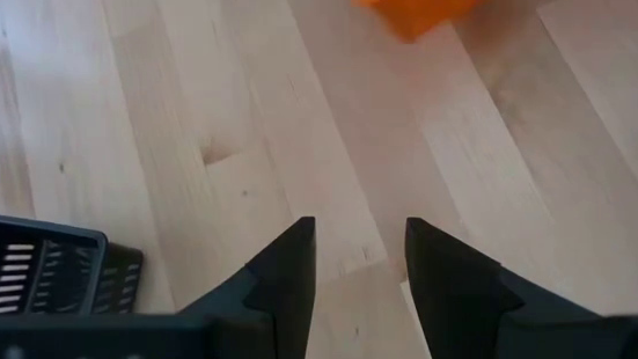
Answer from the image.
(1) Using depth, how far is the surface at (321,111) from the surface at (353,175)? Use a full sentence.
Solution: Measured point to point, the surface at (321,111) and the surface at (353,175) are 48 mm apart.
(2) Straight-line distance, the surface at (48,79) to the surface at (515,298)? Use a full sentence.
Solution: As the crow flies, the surface at (48,79) to the surface at (515,298) is 367 mm.
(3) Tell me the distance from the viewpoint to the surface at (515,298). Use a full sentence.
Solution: From the lens, the surface at (515,298) is about 61 mm away.
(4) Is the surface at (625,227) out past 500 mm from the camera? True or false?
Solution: false
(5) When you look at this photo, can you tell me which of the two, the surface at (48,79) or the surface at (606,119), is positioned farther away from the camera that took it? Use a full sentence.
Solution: Between the surface at (606,119) and the surface at (48,79), the one that lies farther from the camera is the surface at (48,79).
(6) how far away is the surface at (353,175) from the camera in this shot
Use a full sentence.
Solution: Relative to the camera, the surface at (353,175) sits at a depth of 235 mm.
